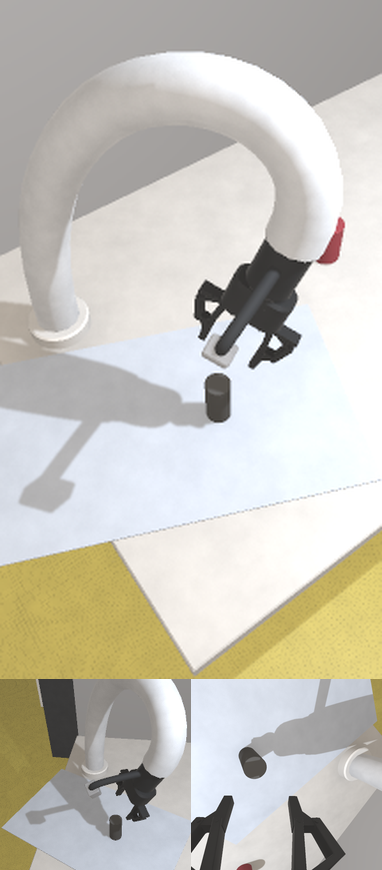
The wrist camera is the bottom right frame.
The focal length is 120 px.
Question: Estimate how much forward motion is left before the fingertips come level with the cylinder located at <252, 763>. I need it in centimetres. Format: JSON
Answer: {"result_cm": 5.3}

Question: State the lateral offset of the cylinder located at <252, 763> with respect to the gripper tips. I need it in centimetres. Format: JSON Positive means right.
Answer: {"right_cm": -1.5}

